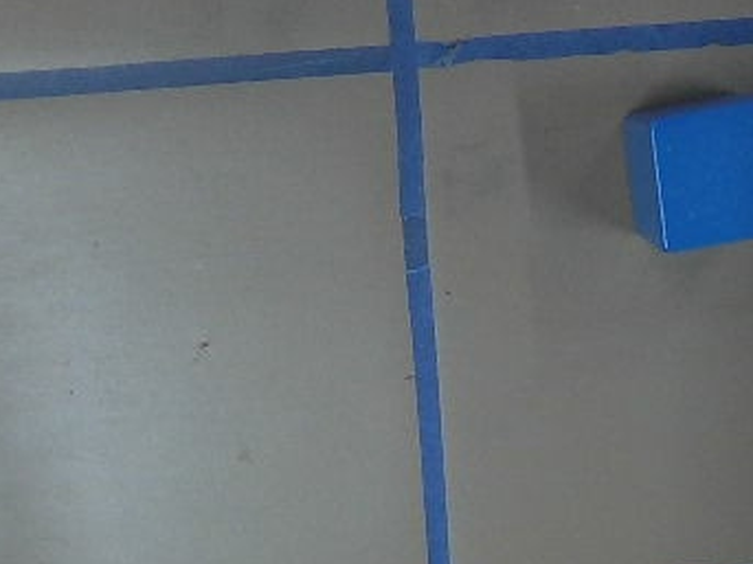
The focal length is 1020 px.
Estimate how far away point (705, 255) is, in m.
0.43
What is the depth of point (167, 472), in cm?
44.9
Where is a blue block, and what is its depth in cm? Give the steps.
Position in the image: (710, 163)
Endpoints: (700, 104), (723, 242)
Apparent span = √((723 - 700)² + (242 - 104)²) = 140 px
Physical span ≈ 5.0 cm
Depth = focal length × physical span / apparent span = 1020 × 5.0 / 140 = 36.4 cm
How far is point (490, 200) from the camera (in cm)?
41.6
